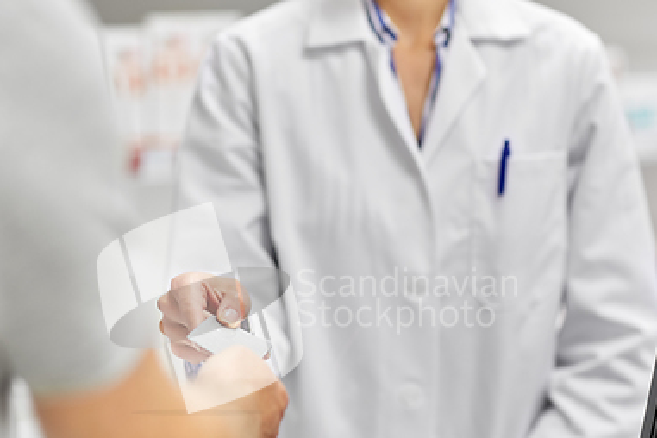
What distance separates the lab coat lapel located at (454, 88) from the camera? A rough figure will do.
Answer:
1.4 m from the camera.
